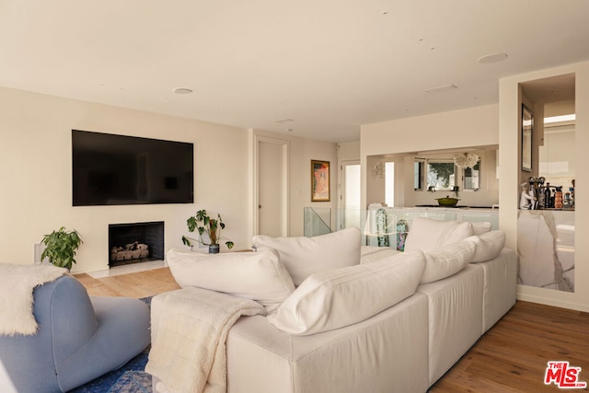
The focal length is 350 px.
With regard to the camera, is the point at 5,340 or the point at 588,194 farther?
the point at 588,194

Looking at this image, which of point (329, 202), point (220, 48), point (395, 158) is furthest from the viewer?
point (329, 202)

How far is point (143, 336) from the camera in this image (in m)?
2.41

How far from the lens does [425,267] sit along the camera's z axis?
196cm

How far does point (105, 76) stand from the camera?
3.90 metres

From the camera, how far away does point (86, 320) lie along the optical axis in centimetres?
192

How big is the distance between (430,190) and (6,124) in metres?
7.78

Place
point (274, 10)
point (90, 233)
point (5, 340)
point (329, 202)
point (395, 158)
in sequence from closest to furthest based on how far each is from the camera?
point (5, 340) → point (274, 10) → point (90, 233) → point (395, 158) → point (329, 202)

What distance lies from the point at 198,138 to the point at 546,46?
508 centimetres

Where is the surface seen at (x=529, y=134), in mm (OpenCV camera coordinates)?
(2989, -784, 4457)

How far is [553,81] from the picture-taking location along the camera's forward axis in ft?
12.7

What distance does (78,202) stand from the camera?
16.0 ft

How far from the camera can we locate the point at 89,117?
4980mm

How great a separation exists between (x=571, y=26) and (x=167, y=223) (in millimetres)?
5626

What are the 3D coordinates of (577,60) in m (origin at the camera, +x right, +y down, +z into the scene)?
(2.81, -1.35, 3.48)

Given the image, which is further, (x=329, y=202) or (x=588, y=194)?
(x=329, y=202)

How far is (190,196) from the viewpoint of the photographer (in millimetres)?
6141

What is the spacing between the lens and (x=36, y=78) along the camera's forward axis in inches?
155

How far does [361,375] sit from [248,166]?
234 inches

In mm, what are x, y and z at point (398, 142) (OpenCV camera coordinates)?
(1829, -951, 6141)

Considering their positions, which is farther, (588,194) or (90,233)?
(90,233)

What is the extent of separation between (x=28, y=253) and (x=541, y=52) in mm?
6209

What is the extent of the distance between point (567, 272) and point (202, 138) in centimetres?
556
